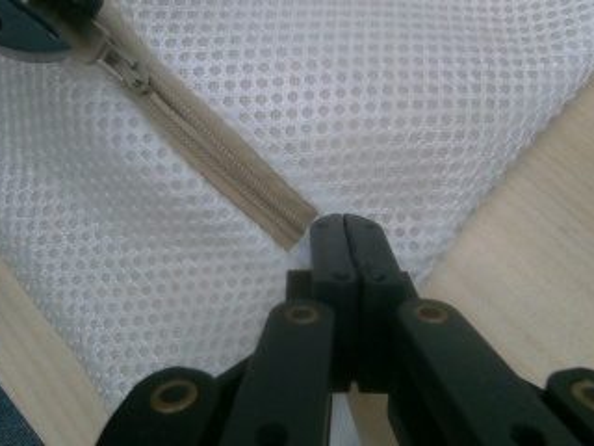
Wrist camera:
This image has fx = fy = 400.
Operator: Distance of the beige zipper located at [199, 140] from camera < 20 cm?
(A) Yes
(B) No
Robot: (A) Yes
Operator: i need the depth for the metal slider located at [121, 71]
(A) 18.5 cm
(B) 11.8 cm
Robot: (B) 11.8 cm
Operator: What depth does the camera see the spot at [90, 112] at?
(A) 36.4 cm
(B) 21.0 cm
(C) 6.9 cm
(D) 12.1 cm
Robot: (D) 12.1 cm
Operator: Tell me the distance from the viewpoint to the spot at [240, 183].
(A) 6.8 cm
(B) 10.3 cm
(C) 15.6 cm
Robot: (B) 10.3 cm
